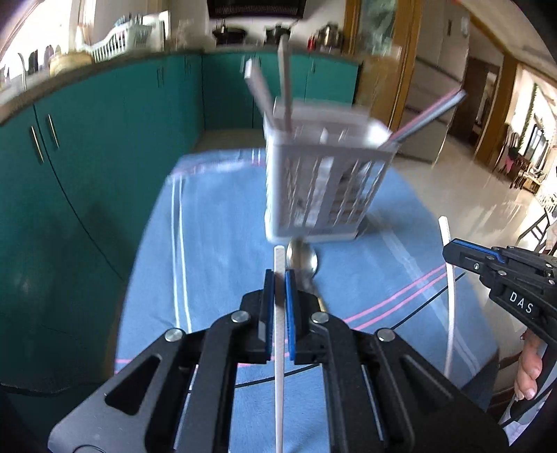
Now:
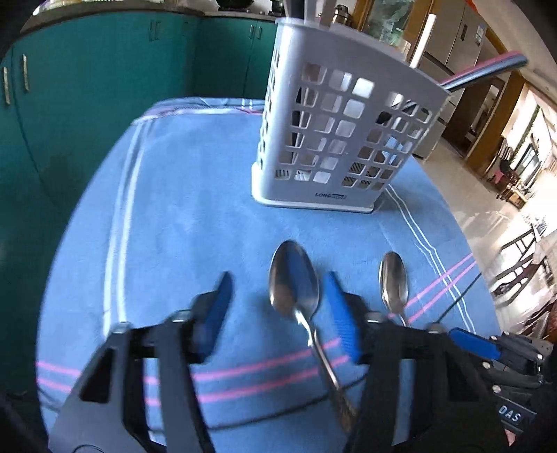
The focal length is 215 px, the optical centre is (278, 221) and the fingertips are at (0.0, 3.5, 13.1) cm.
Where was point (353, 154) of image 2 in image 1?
[329, 205]
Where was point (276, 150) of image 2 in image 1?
[276, 212]
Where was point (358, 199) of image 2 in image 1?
[342, 232]
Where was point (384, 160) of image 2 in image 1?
[353, 203]
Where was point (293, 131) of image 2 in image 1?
[286, 200]
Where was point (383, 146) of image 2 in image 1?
[350, 195]
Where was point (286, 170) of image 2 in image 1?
[286, 221]
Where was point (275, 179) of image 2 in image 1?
[279, 228]
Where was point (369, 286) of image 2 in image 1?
[350, 295]
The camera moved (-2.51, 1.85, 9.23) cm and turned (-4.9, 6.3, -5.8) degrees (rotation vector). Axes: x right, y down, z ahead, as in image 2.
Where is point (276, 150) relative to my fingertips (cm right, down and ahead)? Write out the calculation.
Same point in image 1: (276, 212)
Lens distortion: too large to triangulate
Estimated depth ≈ 15.7 cm
Right of the camera ≈ -0.2 cm
Down from the camera ≈ -5.4 cm
Offset = (right, down, depth) − fingertips = (-0.2, -5.4, 15.7) − (0.0, 3.5, 13.1) = (-0.2, -8.9, 2.6) cm
Between the fingers? no
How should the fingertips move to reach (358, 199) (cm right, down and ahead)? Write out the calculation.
Same point in image 1: (342, 232)
Lens distortion: small
With the camera's turn undone = (342, 232) rotated by (4.9, -6.3, 5.8) degrees = (316, 219)
Parallax in x = 316 − 358 = -42 px
Pixels from centre = 316 − 278 = 38 px
Depth = (focal length × move right − pixels from centre × move ahead) / parallax = (215 × (-2.51) − 38 × 9.23) / (-42) = (-539.65 − 350.74) / (-42) = -890.39 / (-42) = 21.2 cm
Right of the camera ≈ 8.3 cm
Down from the camera ≈ -2.3 cm
Offset = (right, down, depth) − fingertips = (8.3, -2.3, 21.2) − (0.0, 3.5, 13.1) = (8.3, -5.8, 8.1) cm
Between the fingers? no
